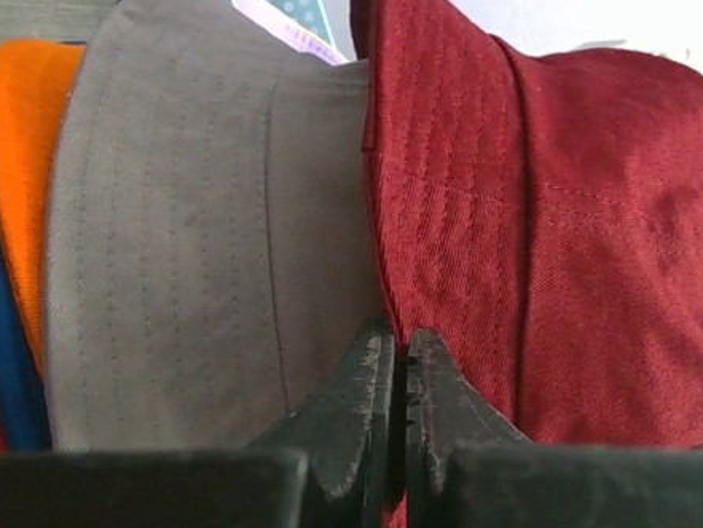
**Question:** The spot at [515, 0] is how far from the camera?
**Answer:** From where the picture was taken, the spot at [515, 0] is about 721 millimetres away.

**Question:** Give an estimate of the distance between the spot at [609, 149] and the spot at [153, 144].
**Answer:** Between the spot at [609, 149] and the spot at [153, 144], the distance is 126 millimetres.

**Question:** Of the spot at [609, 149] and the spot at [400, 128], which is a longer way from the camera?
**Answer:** Of the spot at [609, 149] and the spot at [400, 128], the one farther from the camera is the spot at [609, 149].

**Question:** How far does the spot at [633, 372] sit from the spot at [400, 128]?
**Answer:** The estimated distance from the spot at [633, 372] to the spot at [400, 128] is 88 millimetres.

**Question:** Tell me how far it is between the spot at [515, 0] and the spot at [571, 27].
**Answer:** Taking depth into account, the spot at [515, 0] and the spot at [571, 27] are 66 millimetres apart.

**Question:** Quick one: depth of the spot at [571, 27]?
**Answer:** The estimated depth of the spot at [571, 27] from the camera is 716 millimetres.

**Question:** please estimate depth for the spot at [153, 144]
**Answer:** Measured from the camera, the spot at [153, 144] is 187 millimetres away.

